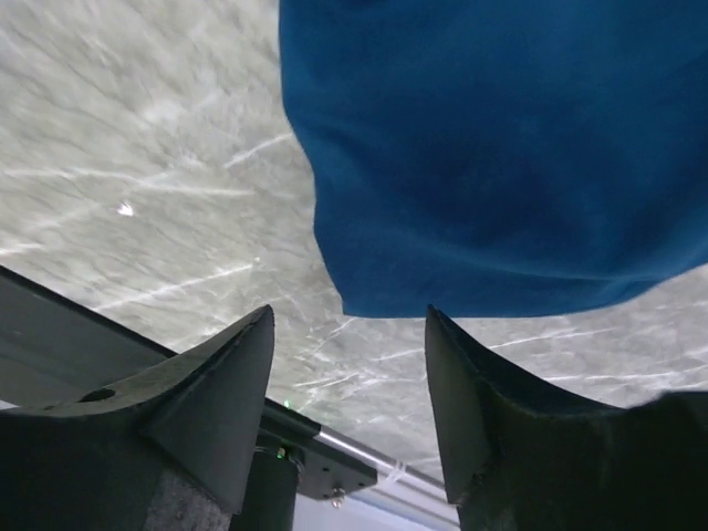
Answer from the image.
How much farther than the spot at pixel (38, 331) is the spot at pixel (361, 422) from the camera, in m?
approximately 0.073 m

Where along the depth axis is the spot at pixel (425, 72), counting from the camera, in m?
approximately 0.133 m

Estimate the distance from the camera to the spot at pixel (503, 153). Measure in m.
approximately 0.150 m

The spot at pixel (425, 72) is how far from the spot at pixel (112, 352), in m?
approximately 0.222 m

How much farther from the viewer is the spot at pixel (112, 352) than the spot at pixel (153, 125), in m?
approximately 0.089 m

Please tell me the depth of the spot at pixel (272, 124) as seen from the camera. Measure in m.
approximately 0.153 m

